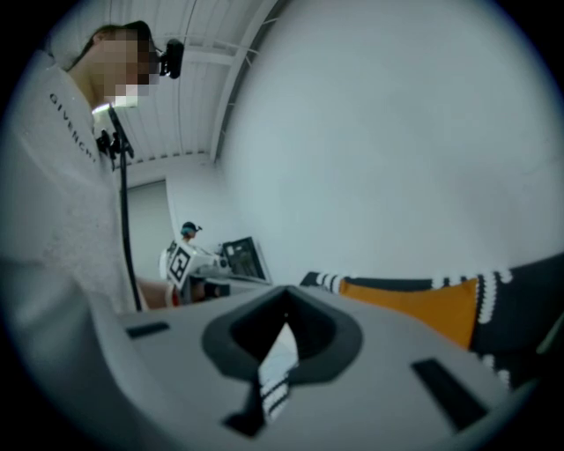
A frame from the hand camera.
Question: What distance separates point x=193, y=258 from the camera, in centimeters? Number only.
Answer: 17.6

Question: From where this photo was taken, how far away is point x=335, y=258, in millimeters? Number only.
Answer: 715

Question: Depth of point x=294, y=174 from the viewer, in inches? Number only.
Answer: 32.7

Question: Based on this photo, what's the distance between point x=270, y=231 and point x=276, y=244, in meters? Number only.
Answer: 0.138

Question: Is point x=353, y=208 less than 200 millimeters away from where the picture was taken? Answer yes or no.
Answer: No.

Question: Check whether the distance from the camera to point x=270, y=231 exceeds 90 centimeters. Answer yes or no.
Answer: Yes.

